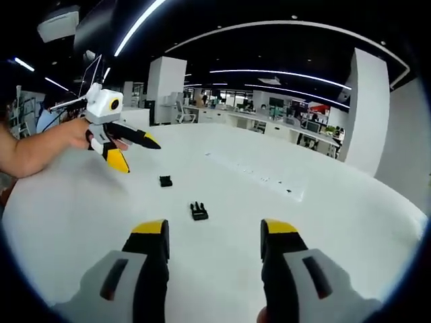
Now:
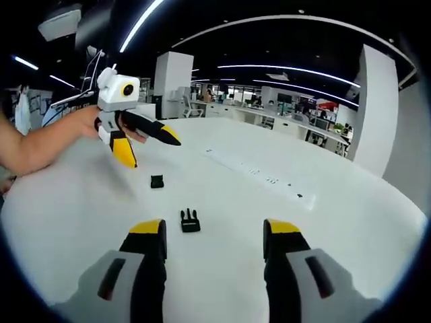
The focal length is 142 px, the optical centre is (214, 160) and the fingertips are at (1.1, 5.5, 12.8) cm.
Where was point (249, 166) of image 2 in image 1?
[244, 167]
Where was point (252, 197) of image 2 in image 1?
[248, 193]
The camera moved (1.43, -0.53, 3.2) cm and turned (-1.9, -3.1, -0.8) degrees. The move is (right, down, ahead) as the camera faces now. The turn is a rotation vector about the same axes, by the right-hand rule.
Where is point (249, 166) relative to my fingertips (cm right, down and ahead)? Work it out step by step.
Match in image 1: (244, 167)
Lens distortion: small
Without the rotation = (244, 167) rotated by (1.9, 3.1, 0.8) degrees = (252, 163)
Disparity in x = 252 - 249 = 3 px, too small to triangulate
Depth ≈ 29.4 cm
Right of the camera = (x - centre x) * depth / focal length = (249 - 214) * 29.4 / 142 = 7.2 cm
Down from the camera = (y - centre y) * depth / focal length = (166 - 160) * 29.4 / 142 = 1.2 cm
Offset = (right, down, depth) - fingertips = (7.2, 1.2, 29.4) - (1.1, 5.5, 12.8) = (6.1, -4.3, 16.6) cm
Between the fingers? no
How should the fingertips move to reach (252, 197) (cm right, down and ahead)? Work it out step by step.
Match in image 1: (248, 193)
Lens distortion: small
Without the rotation = (248, 193) rotated by (1.9, 3.1, 0.8) degrees = (256, 189)
Disparity in y = 189 - 197 = -8 px, too small to triangulate
Depth ≈ 20.0 cm
Right of the camera ≈ 5.5 cm
Down from the camera ≈ 5.4 cm
Offset = (right, down, depth) - fingertips = (5.5, 5.4, 20.0) - (1.1, 5.5, 12.8) = (4.4, -0.1, 7.2) cm
Between the fingers? no
